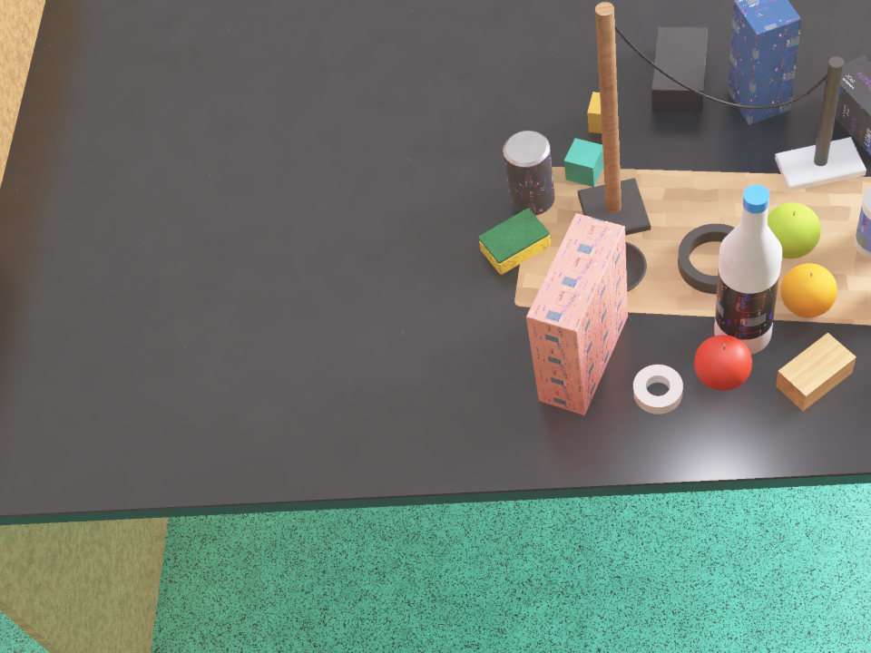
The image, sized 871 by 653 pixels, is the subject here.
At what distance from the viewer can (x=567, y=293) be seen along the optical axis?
1623 millimetres

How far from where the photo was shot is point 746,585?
8.474 feet

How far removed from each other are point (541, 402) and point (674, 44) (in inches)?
24.73

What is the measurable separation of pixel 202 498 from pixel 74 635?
0.693 m

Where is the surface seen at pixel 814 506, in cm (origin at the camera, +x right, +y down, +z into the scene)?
(75.7, 36.0, 265.0)

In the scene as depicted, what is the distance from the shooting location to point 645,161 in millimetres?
1983

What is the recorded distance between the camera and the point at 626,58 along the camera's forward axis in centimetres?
209.9

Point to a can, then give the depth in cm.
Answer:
(529, 171), 186.7 cm

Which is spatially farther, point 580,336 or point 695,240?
point 695,240

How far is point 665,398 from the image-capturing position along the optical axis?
1743 millimetres

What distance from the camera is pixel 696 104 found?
6.573 ft

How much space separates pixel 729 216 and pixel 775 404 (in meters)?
0.312

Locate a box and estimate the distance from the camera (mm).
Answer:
(763,56), 1876 mm

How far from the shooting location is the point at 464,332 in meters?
1.865

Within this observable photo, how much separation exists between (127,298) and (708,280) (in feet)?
2.788

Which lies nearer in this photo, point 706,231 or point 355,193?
point 706,231

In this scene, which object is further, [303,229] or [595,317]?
[303,229]

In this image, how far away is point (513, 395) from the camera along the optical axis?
1.799 m

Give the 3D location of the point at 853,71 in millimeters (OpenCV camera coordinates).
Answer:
(606, -371, 1926)
